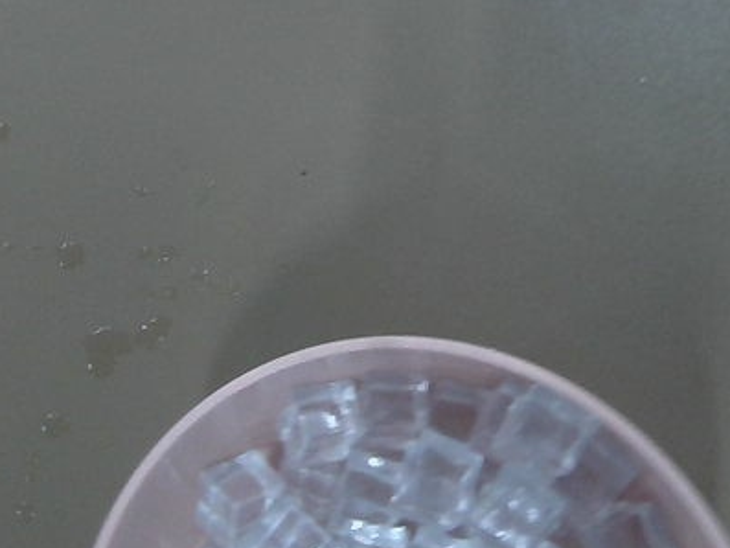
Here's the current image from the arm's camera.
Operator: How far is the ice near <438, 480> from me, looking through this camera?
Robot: 273 millimeters.
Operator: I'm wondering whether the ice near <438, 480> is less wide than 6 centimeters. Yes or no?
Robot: Yes
